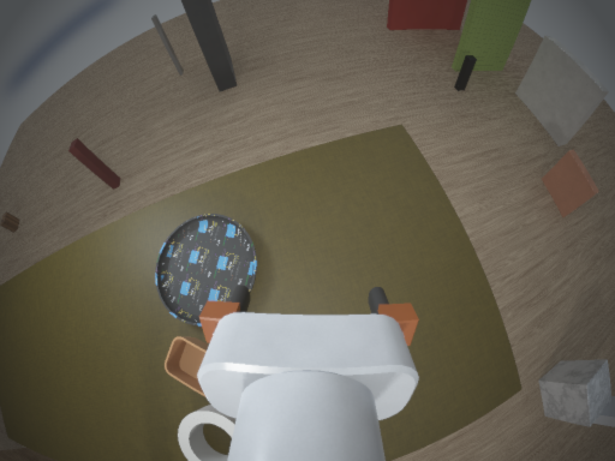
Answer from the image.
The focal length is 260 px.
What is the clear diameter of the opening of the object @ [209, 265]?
About 18.3 cm.
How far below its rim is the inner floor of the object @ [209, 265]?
About 1.6 cm.
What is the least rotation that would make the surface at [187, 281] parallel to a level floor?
About 0°.
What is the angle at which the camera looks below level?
About 67°.
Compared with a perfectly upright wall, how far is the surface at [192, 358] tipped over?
About 90°.
